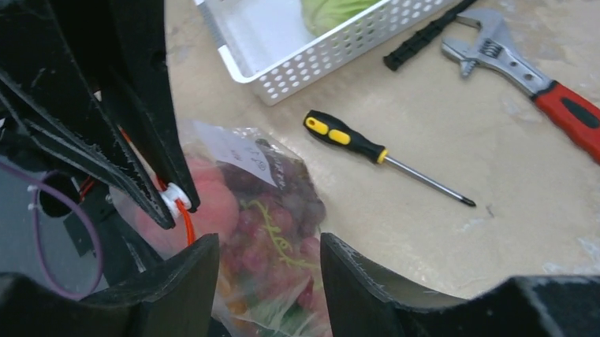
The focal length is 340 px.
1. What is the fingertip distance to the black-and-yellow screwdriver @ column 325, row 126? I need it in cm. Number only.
25.7
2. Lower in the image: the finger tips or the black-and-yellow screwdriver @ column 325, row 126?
the finger tips
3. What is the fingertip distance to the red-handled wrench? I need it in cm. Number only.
35.3
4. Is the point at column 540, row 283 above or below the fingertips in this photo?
below
